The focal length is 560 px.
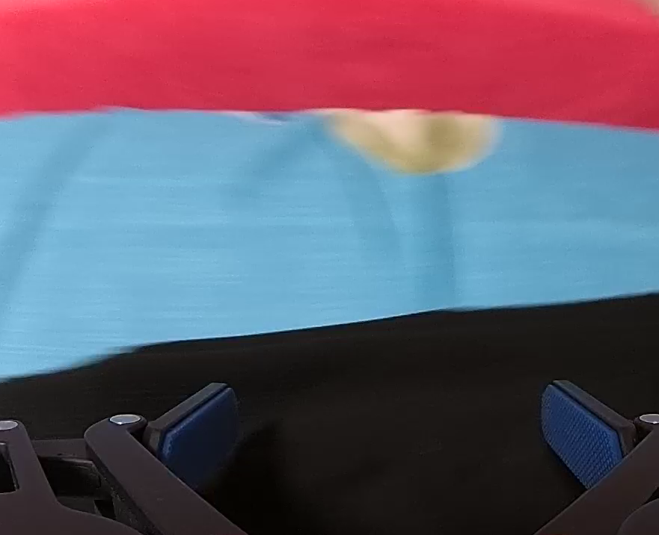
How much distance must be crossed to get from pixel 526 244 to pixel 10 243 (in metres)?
0.267

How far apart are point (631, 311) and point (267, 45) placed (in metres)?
0.622

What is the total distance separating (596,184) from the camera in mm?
288

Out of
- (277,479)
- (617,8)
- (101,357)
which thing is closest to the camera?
(277,479)

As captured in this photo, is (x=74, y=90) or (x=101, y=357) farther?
(x=74, y=90)

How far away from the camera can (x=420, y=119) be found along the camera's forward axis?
339 mm

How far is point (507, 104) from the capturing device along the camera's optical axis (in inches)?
28.69

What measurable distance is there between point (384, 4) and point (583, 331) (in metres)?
0.601

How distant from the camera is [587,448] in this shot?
11.2 centimetres

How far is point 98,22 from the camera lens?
685mm

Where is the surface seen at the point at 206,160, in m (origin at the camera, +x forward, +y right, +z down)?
(0.312, -0.071, -0.061)

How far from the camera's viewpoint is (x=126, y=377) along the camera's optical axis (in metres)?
0.196

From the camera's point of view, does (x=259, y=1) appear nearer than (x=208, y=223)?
No

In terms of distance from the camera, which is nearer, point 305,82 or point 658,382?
point 658,382

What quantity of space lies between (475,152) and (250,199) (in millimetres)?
132

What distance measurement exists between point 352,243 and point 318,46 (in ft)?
1.723

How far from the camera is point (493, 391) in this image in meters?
0.179

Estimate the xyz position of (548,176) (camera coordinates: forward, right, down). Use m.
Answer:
(0.294, 0.122, -0.051)

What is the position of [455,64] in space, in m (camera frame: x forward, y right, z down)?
(0.707, 0.165, -0.274)

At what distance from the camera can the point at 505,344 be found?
198mm

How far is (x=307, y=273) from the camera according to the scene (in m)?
0.250

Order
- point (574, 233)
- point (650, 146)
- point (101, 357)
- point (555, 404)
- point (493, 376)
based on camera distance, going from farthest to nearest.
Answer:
point (650, 146) > point (574, 233) > point (101, 357) > point (493, 376) > point (555, 404)

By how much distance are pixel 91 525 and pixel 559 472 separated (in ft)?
0.470
